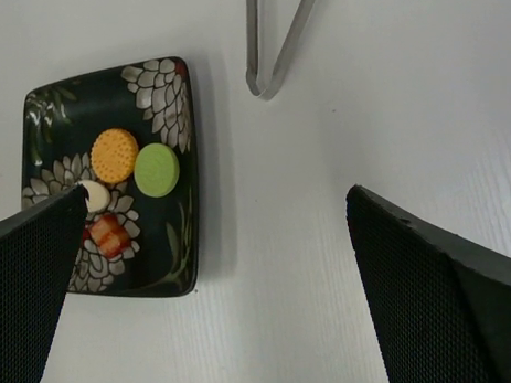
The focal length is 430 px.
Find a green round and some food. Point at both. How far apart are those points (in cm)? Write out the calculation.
Green round: pixel (156, 172), depth ≈ 35.7 cm
Food: pixel (115, 150), depth ≈ 37.7 cm
Difference in the image plane ≈ 4.3 cm
Depth difference = 37.7 - 35.7 = 2.0 cm
Total distance = √(difference in the image plane² + depth difference²) = √(4.3² + 2.0²) = 4.7 cm
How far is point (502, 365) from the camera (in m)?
0.067
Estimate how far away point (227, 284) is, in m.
0.337
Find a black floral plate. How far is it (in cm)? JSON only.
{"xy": [144, 98], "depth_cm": 37.8}
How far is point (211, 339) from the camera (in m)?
0.338
